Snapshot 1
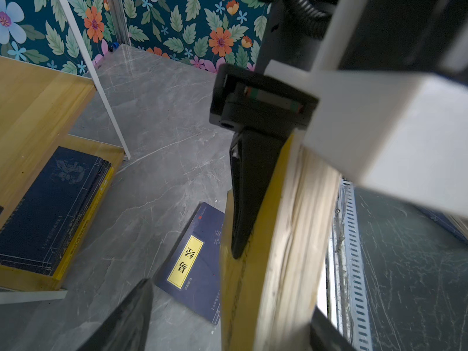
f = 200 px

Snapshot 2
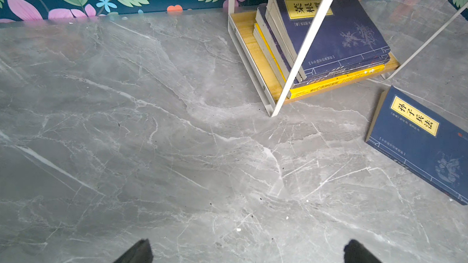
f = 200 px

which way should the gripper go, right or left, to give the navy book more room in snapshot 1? right
